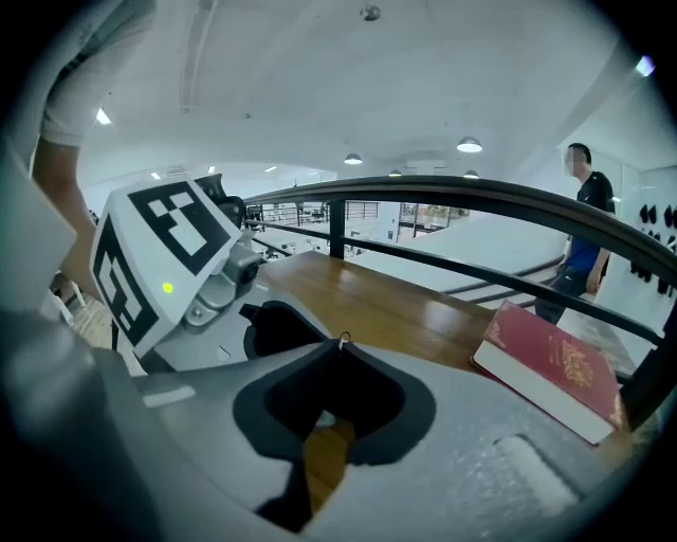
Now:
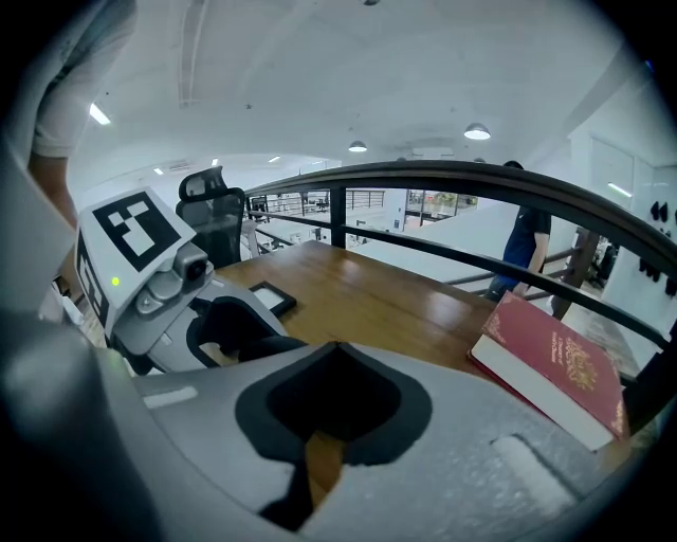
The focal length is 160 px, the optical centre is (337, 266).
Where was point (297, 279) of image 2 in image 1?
[298, 290]
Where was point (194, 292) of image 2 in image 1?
moved
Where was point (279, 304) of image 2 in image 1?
hidden
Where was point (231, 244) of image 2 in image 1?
hidden
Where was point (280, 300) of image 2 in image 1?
hidden
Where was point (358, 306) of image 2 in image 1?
[361, 316]
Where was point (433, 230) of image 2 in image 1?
[427, 241]
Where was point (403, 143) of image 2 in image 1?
[397, 156]
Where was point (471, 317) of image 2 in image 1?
[470, 325]
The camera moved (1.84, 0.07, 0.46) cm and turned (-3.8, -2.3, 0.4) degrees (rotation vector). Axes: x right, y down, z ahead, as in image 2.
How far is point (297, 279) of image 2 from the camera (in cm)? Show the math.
In image 1: (298, 290)
Lens distortion: small
Corrected for the turn = (298, 290) rotated by (3.8, 2.3, -0.4) degrees = (305, 279)
Parallax in x = 305 - 297 = 8 px, too small to triangulate
Depth ≈ 38.4 cm
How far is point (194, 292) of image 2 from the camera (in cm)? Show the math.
In image 1: it moved, so can't triangulate
Depth ≈ 10.7 cm
